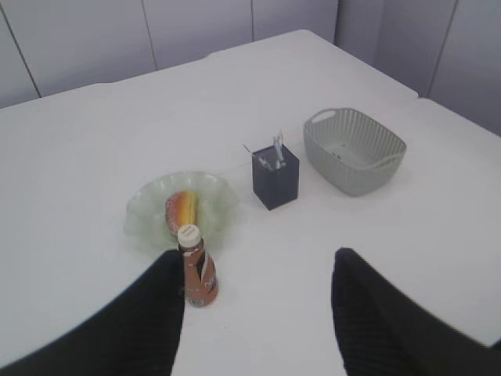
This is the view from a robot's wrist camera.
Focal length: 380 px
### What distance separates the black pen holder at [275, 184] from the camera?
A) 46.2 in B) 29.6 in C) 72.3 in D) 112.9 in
B

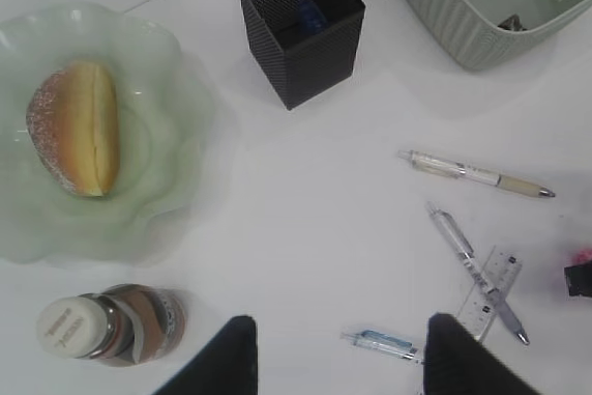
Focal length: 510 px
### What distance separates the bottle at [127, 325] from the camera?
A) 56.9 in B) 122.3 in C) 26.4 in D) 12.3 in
D

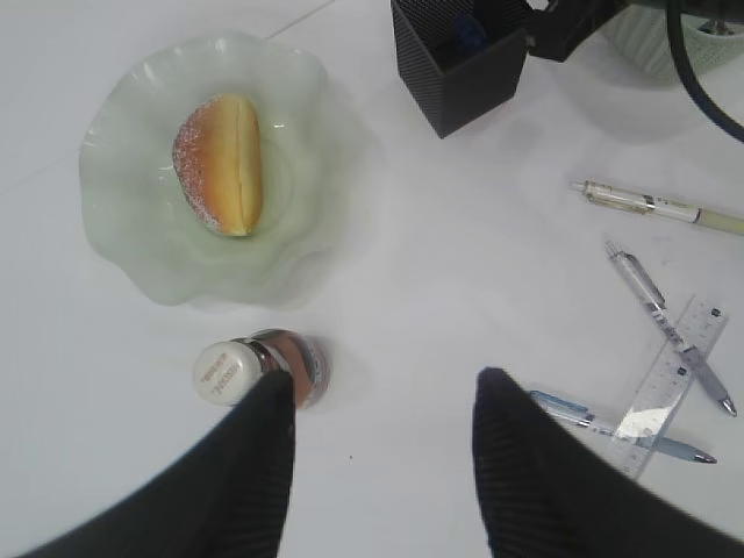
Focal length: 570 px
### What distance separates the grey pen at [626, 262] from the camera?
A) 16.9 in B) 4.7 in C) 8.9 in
A

